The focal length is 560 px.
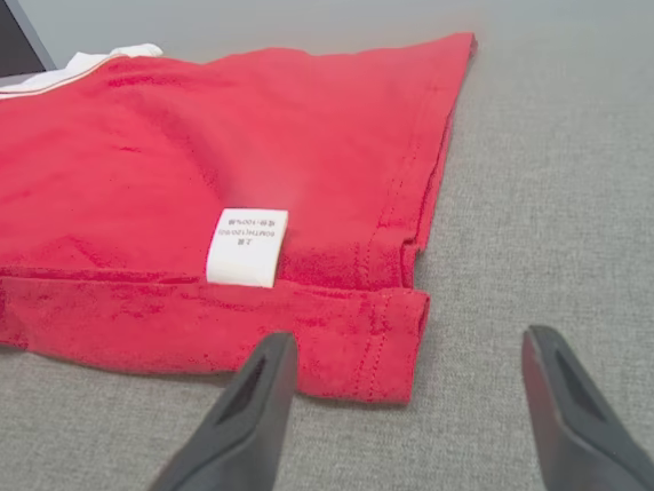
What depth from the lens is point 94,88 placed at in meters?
0.445

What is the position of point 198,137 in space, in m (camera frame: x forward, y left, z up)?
(0.318, 0.067, 0.056)

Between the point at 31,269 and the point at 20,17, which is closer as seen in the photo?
the point at 31,269

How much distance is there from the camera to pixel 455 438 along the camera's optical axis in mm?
165

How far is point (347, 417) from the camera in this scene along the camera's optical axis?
0.593ft

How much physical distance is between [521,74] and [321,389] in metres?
0.237

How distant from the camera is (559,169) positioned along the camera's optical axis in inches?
9.61

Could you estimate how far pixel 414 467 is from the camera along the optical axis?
0.163 metres

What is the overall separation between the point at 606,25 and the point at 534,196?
200mm

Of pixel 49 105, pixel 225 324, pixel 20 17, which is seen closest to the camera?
pixel 225 324

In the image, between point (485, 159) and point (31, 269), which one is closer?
point (31, 269)

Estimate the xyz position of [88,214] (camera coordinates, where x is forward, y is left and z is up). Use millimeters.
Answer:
(299, 117, 14)

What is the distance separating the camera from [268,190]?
0.853 ft

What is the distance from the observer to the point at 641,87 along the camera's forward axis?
0.286 m

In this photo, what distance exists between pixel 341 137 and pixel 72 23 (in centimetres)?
80.6

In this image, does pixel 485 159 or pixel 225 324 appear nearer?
pixel 225 324

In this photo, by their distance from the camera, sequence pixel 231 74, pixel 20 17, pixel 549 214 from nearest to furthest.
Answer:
pixel 549 214, pixel 231 74, pixel 20 17

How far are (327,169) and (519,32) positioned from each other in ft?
0.657

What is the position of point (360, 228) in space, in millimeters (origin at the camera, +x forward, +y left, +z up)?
(218, -13, 6)

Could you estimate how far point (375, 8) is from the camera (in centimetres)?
75.8

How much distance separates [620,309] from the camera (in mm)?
181

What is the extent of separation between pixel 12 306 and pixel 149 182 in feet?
0.323

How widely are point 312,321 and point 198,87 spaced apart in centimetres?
24.9
